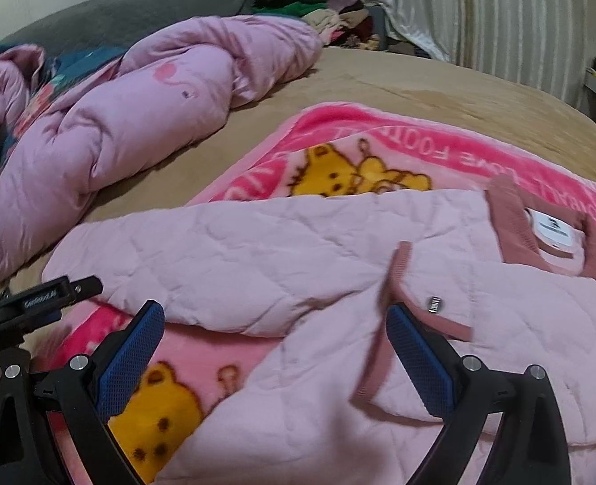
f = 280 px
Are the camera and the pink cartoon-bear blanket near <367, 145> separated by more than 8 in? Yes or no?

yes

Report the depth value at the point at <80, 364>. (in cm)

5.8 cm

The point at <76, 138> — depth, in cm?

35.4 cm

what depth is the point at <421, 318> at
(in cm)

19.0 cm

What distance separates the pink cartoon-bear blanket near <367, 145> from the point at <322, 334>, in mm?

331 mm

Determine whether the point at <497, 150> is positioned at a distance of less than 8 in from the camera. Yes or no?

no

